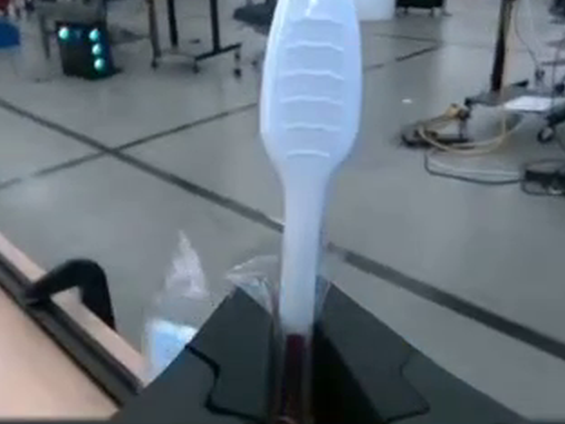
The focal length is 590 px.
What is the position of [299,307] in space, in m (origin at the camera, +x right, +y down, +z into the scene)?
(0.002, 0.014, 0.089)

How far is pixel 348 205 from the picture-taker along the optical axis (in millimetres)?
2584

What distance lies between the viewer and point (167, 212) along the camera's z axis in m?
2.551

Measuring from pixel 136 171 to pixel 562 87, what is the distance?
8.528 ft

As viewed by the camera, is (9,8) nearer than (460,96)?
No

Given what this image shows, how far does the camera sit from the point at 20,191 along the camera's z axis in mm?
2770

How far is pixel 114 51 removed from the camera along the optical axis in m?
5.383

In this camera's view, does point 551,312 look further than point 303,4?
Yes

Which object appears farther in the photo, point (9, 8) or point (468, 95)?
point (9, 8)

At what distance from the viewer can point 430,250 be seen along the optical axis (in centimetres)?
225.0

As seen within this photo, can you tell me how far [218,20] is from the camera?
4864 mm

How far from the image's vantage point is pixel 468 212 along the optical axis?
2514mm

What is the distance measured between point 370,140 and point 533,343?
1.701 m

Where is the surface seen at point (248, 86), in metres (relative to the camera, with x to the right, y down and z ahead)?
(-0.254, -0.924, 4.306)

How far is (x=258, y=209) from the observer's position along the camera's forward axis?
2.556 meters

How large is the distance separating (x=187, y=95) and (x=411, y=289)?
2653 mm
